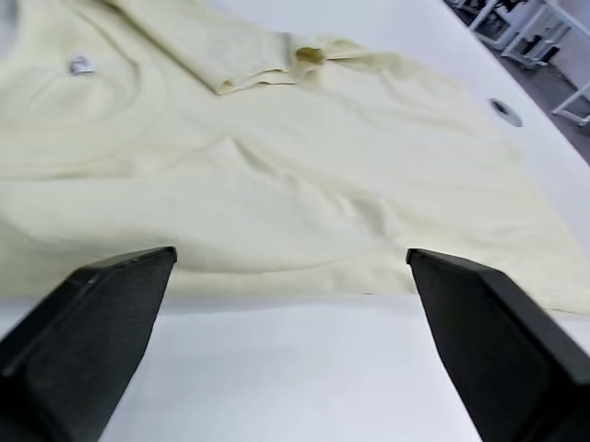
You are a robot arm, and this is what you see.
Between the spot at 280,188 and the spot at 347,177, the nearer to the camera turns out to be the spot at 280,188.
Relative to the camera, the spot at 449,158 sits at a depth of 27.5 centimeters.
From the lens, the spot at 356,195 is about 19.8 centimeters away.
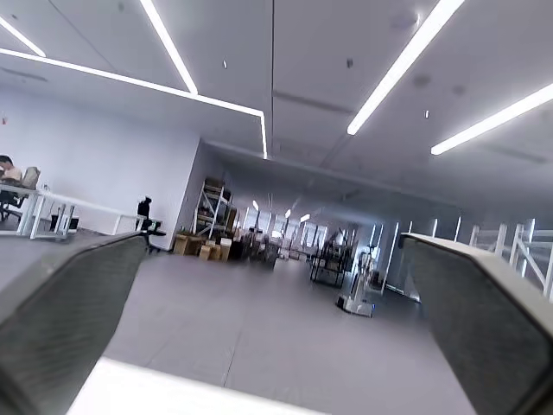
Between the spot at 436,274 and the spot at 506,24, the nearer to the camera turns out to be the spot at 436,274.
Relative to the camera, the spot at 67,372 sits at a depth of 5.5 centimeters.
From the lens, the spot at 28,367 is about 4.5 centimeters away.
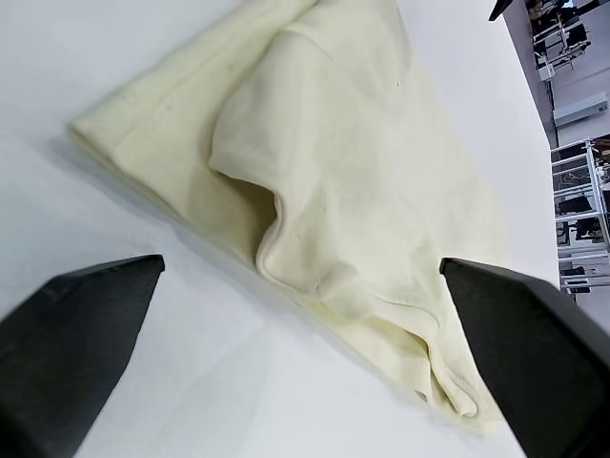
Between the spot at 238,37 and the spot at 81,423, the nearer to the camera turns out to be the spot at 81,423.
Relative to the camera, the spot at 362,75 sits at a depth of 17.9 centimeters.
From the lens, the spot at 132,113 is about 9.2 centimeters away.
